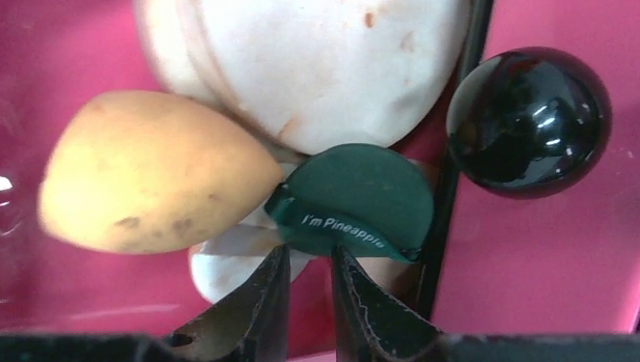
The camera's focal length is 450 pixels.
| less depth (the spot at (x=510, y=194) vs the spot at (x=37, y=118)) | The spot at (x=510, y=194) |
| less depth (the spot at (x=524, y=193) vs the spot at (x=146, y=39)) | The spot at (x=524, y=193) |
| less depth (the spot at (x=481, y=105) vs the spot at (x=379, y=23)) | The spot at (x=481, y=105) |
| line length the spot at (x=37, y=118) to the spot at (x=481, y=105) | 4.3 in |
